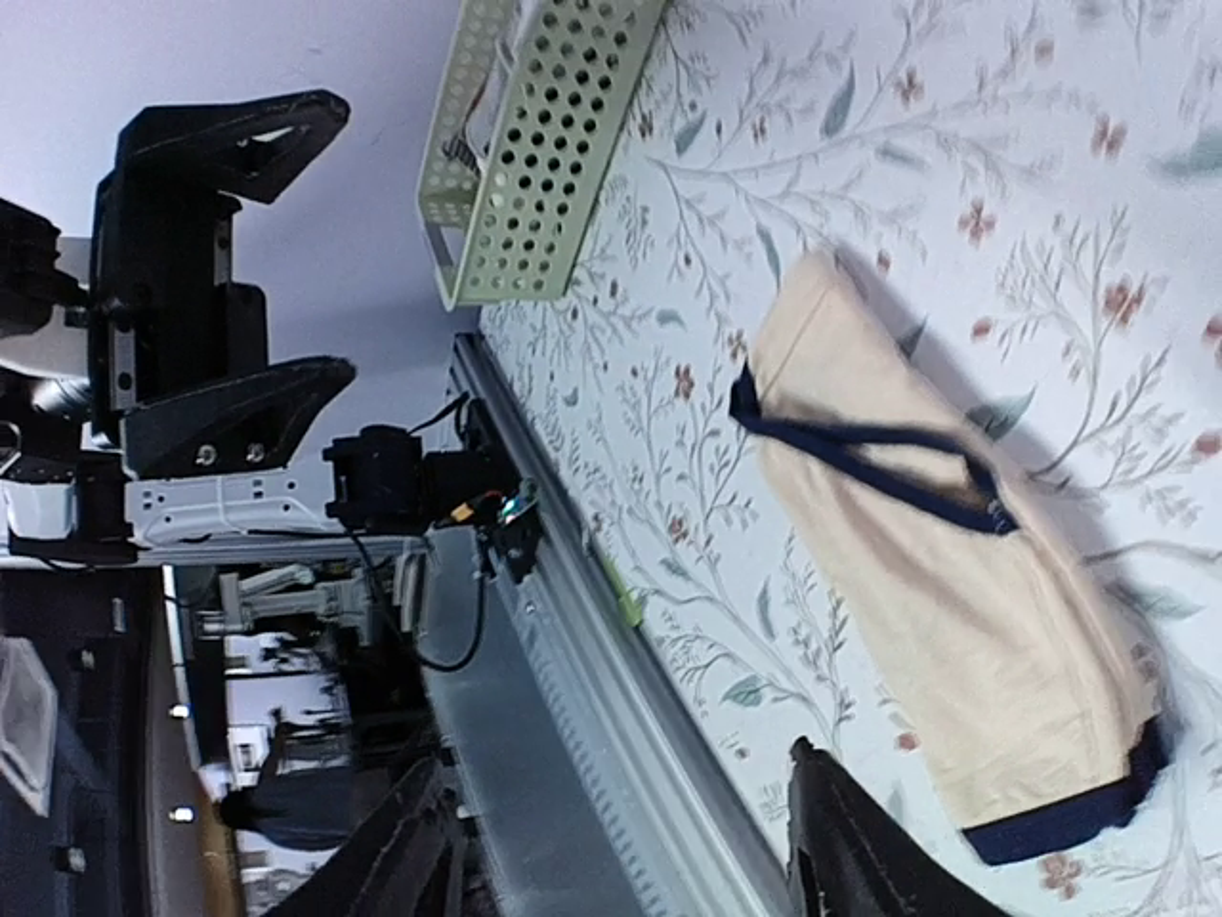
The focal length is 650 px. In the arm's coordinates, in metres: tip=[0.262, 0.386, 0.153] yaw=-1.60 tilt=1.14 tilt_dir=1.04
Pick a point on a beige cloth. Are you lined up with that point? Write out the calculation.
Beige cloth: pixel (995, 640)
Spot straight below the gripper: (1027, 633)
Offset right in the image ≈ -0.011 m
Offset up in the image ≈ -0.004 m
Image right, in the arm's axes = (cos(yaw), sin(yaw)) = (cos(-1.60), sin(-1.60)) = (-0.029, -1.000)
Image up, in the arm's axes = (-sin(yaw), cos(yaw)) = (1.000, -0.029)
Move = offset right * image right + offset up * image up = -0.011 * (-0.029, -1.000) + (-0.004) * (1.000, -0.029) = (-0.004, 0.011) m
Goal = tip + move = (0.262, 0.386) + (-0.004, 0.011) = (0.258, 0.397) m
Length of the move = sqrt((-0.004)^2 + 0.011^2) = 0.012 m
Lined up (within 0.02 m)? 0.012 < 0.02, so yes
